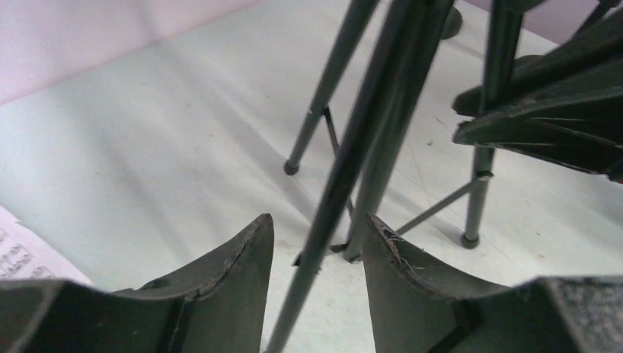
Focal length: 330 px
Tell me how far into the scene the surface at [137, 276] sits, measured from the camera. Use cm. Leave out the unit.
33.2
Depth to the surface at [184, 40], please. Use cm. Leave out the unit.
56.6
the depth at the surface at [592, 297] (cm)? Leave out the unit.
3.2
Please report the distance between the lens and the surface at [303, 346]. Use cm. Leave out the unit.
29.5
